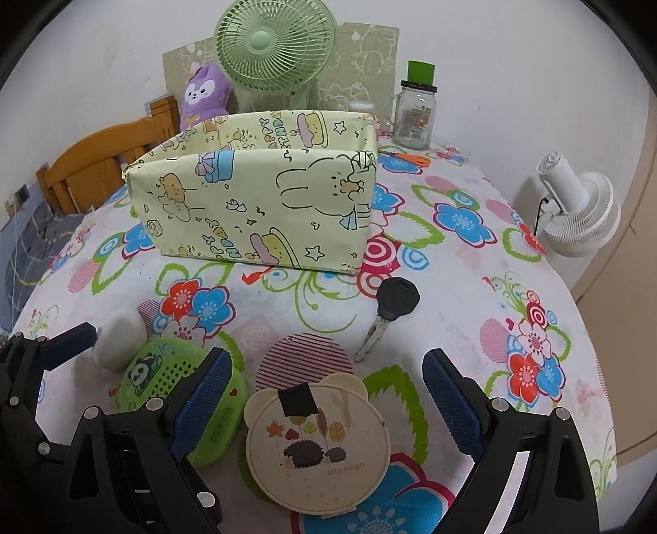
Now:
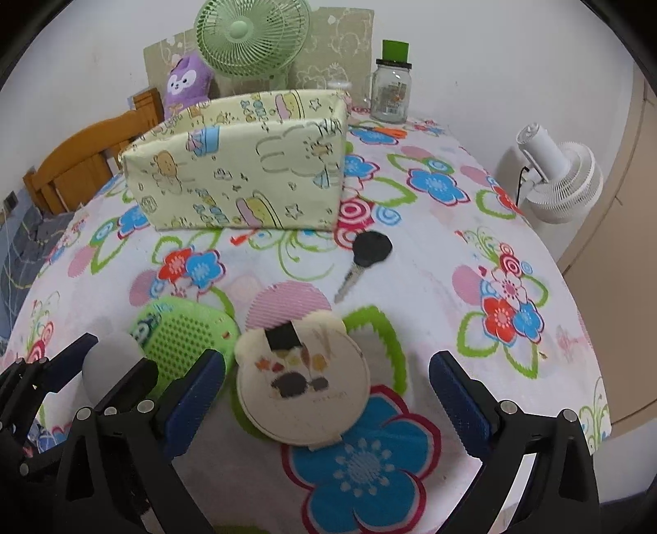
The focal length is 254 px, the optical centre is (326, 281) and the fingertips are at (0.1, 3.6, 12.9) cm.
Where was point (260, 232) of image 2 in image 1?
[276, 270]
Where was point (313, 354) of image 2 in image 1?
[331, 422]
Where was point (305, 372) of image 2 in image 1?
[321, 441]
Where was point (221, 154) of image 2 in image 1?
[235, 183]
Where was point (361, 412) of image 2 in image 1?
[378, 481]
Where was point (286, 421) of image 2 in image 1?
[298, 490]
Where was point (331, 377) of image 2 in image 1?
[348, 447]
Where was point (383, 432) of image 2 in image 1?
[399, 501]
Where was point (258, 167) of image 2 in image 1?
[276, 201]
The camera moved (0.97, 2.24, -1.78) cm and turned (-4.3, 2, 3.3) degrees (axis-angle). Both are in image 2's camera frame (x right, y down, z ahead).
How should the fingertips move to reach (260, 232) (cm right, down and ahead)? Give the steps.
Same point in image 1: (276, 270)
Lens distortion: too large to triangulate
Estimated depth ~ 21.6 cm
Right of the camera ~ -5.8 cm
Down from the camera ~ -4.4 cm
Offset = (right, down, depth) - fingertips = (-5.8, -4.4, 21.6) - (0.1, 3.6, 12.9) = (-5.9, -8.0, 8.7) cm
Is that point where the fingertips would close? no
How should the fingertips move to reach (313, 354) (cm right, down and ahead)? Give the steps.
Same point in image 1: (331, 422)
Lens distortion: too large to triangulate
Estimated depth ~ 13.9 cm
Right of the camera = (x - centre x) * depth / focal length = (313 - 326) * 13.9 / 254 = -0.7 cm
Down from the camera = (y - centre y) * depth / focal length = (354 - 281) * 13.9 / 254 = 4.0 cm
Offset = (right, down, depth) - fingertips = (-0.7, 4.0, 13.9) - (0.1, 3.6, 12.9) = (-0.8, 0.4, 1.0) cm
Is that point where the fingertips would close? maybe
